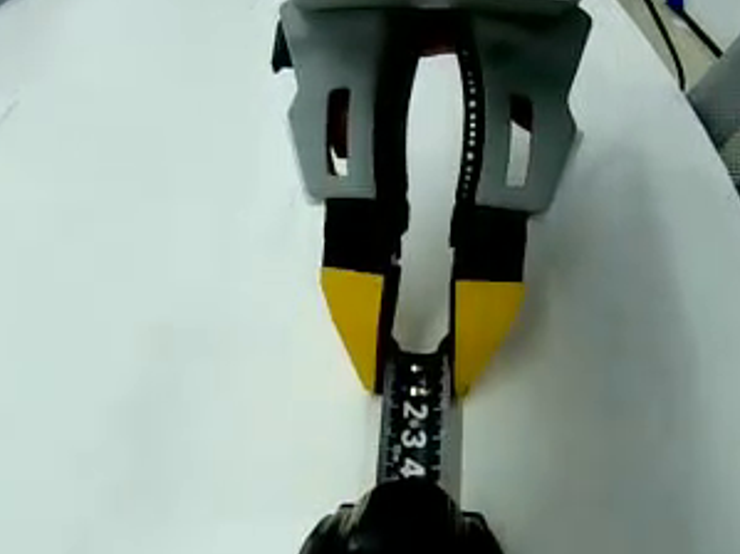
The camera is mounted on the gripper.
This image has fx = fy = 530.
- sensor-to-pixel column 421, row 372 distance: 19 centimeters
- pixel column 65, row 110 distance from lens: 39 centimeters
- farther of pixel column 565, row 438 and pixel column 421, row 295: pixel column 421, row 295
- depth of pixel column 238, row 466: 18 centimeters
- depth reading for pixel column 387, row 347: 19 centimeters
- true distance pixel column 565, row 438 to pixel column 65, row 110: 45 centimeters
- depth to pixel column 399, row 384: 18 centimeters
